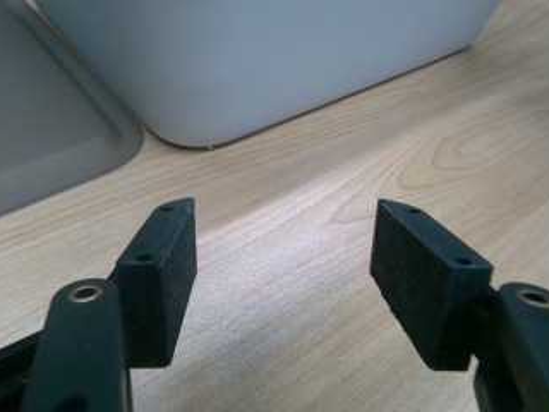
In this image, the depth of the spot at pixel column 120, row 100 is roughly 7.6 inches.
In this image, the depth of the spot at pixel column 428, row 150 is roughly 8.5 inches.
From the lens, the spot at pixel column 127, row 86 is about 6.8 inches away.
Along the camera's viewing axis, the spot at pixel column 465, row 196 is 7.6 inches out.
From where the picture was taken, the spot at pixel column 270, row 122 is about 7.9 inches away.
